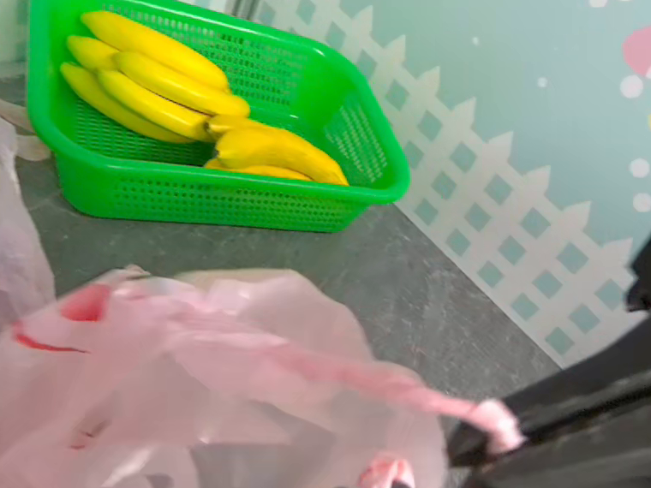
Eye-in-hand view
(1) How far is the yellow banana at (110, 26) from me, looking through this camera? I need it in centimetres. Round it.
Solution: 59
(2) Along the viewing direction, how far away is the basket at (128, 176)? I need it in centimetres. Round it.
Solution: 47
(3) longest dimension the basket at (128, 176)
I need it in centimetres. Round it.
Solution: 38
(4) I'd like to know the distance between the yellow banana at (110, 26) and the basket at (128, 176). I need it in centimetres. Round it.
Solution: 21
